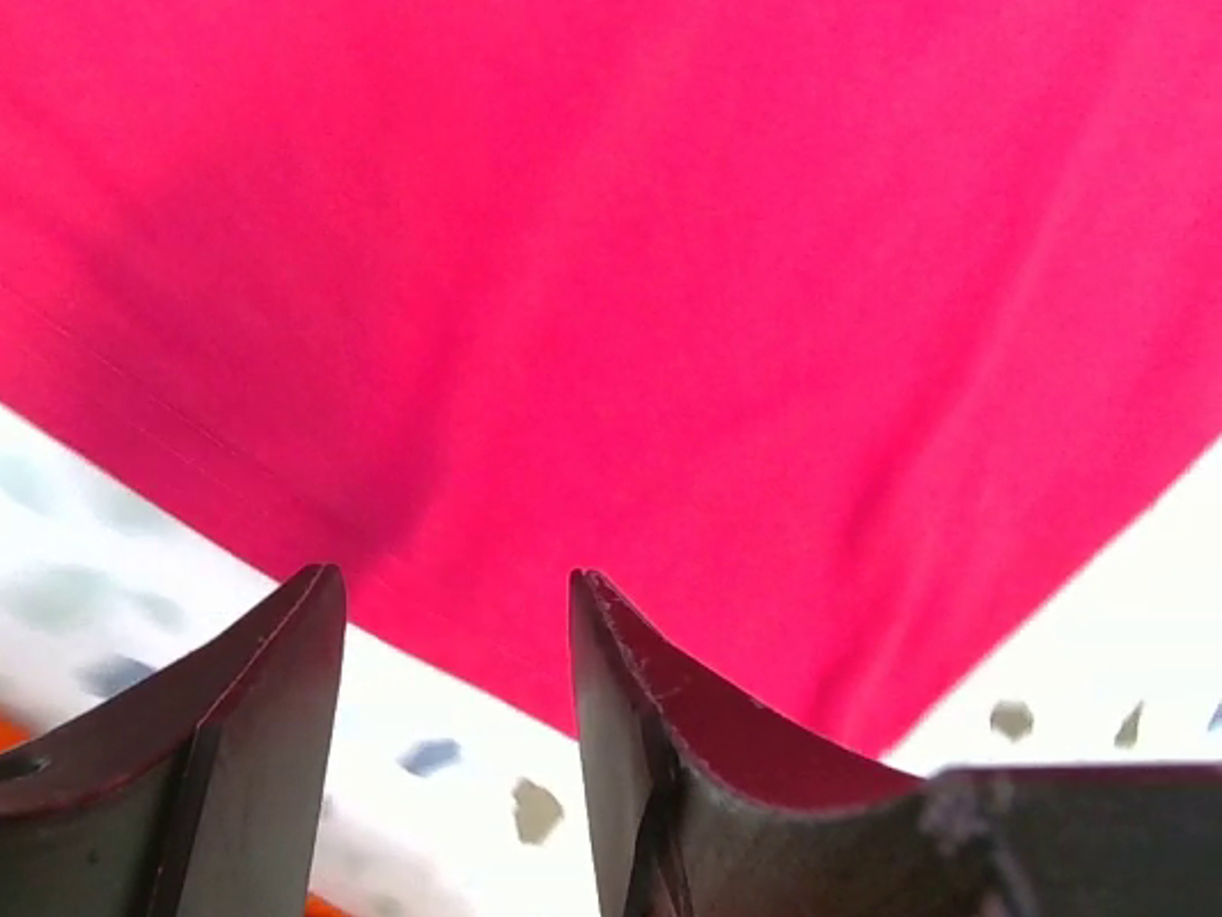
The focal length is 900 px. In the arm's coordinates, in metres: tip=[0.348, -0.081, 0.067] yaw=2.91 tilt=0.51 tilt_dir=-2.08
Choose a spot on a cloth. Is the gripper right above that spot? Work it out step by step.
Cloth: pixel (725, 244)
Where the gripper would land: (425, 466)
Gap right in the picture ≈ 0.066 m
Gap up in the picture ≈ 0.047 m
Picture right, in the arm's axes = (cos(yaw), sin(yaw)) = (cos(2.91), sin(2.91)) = (-0.973, 0.230)
Picture up, in the arm's axes = (-sin(yaw), cos(yaw)) = (-0.230, -0.973)
Move = gap right × picture right + gap up × picture up = 0.066 × (-0.973, 0.230) + 0.047 × (-0.230, -0.973) = (-0.075, -0.031) m
New position = tip + move = (0.348, -0.081) + (-0.075, -0.031) = (0.273, -0.112) m
Distance to move = √((-0.075)² + (-0.031)²) = 0.081 m
Lined up (within 0.02 m)? 0.081 ≥ 0.02, so no
